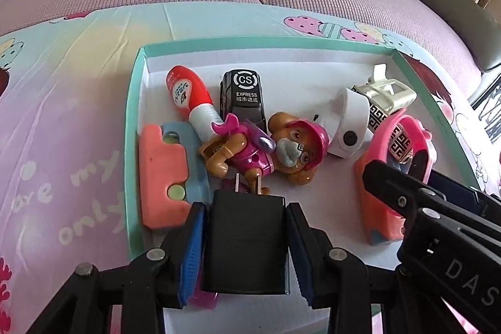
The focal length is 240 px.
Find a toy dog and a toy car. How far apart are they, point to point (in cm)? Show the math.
Toy dog: pixel (245, 149), depth ≈ 13.7 cm
Toy car: pixel (243, 97), depth ≈ 16.3 cm
Gap across the image ≈ 3.5 cm
Depth gap = 16.3 - 13.7 = 2.6 cm
Distance = sqrt(gap across the image^2 + depth gap^2) = sqrt(3.5^2 + 2.6^2) = 4.4 cm
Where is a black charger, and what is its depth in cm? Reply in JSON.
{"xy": [247, 243], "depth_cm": 10.5}
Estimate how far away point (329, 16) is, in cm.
32.0
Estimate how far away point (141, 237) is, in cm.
11.8
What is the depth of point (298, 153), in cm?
14.1
